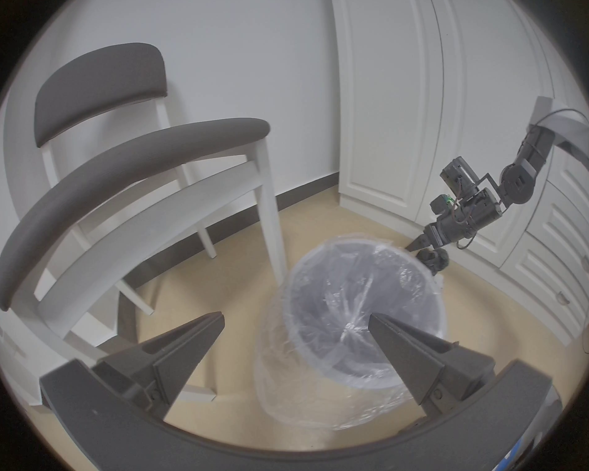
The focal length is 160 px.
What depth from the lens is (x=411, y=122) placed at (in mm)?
394

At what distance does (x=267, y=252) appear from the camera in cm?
62.0

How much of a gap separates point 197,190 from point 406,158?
0.648 m

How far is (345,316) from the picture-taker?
0.940 ft

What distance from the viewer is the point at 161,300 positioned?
0.456 metres

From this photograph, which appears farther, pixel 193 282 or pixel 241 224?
pixel 241 224

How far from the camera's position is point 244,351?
33.3 centimetres

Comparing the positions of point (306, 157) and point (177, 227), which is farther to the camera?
point (306, 157)

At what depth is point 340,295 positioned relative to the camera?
31.5 centimetres

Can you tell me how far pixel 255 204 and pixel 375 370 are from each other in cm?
75.5

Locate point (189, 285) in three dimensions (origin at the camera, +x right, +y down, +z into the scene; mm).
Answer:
(-386, 183, 510)

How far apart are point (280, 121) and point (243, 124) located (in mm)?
630

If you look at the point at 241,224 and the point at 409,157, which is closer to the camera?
the point at 409,157

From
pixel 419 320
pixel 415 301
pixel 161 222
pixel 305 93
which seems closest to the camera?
pixel 161 222

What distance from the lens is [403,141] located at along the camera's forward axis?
0.453 meters

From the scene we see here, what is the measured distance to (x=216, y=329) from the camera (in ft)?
0.262

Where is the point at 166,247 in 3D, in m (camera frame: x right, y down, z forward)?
(-0.518, 0.049, 0.539)

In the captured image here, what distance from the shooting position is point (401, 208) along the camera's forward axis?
0.582 metres

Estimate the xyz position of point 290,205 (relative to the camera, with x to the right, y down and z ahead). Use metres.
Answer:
(-0.022, -0.176, 0.917)

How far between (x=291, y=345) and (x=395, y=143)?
0.674m

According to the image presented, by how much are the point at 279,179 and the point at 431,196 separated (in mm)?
680

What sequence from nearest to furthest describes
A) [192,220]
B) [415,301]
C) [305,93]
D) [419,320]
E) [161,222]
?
1. [161,222]
2. [192,220]
3. [419,320]
4. [415,301]
5. [305,93]

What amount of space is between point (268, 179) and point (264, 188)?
15 millimetres
